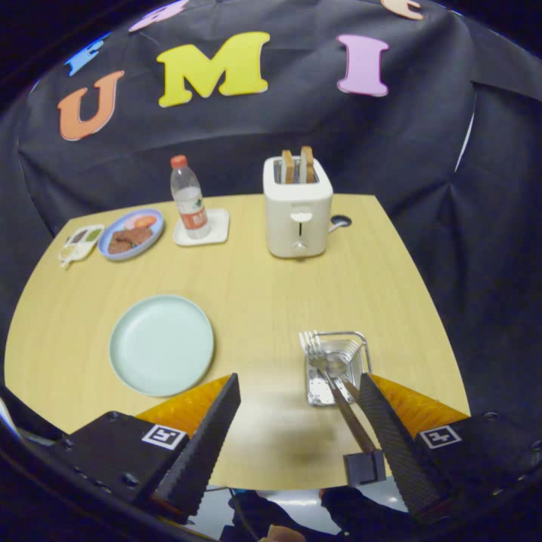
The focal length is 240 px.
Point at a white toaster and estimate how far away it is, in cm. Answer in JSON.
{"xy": [300, 200], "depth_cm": 38.9}
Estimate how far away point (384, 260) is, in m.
0.518
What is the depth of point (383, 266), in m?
0.505
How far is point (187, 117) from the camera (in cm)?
52.2
